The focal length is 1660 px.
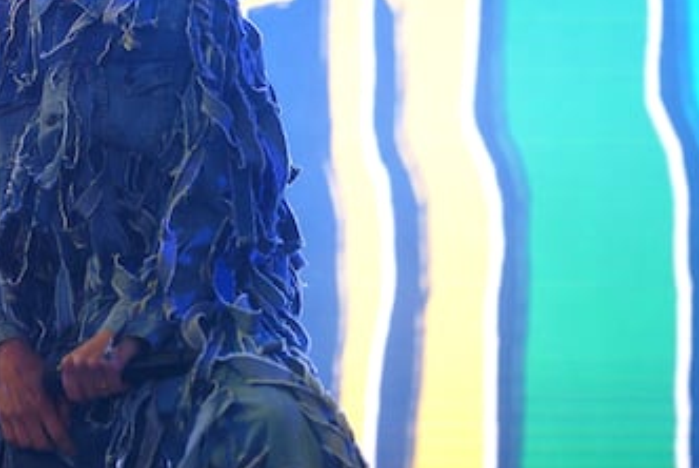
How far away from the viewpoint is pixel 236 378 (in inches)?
81.6

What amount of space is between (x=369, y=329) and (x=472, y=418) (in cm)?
50

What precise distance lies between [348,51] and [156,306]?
4.51 meters

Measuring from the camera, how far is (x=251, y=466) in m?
1.98

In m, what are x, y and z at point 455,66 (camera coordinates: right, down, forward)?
(0.41, -0.65, 6.53)

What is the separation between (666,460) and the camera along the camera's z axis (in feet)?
19.9

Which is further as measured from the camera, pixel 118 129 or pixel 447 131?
pixel 447 131

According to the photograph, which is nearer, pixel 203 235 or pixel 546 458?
pixel 203 235

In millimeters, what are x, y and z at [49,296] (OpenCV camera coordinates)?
(-419, 86, 2290)

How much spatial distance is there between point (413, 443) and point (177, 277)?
4.15m

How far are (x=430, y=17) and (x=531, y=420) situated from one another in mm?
1618

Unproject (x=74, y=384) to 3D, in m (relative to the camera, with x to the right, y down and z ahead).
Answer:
(-0.35, 0.19, 2.11)

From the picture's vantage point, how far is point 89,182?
2.28m

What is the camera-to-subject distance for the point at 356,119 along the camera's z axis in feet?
21.3

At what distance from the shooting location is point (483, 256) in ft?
20.8

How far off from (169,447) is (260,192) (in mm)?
391

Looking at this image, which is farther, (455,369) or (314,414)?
(455,369)

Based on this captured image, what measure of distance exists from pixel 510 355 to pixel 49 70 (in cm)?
408

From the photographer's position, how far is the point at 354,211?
640cm

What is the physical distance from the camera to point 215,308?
7.14ft

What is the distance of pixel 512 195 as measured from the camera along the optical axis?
250 inches
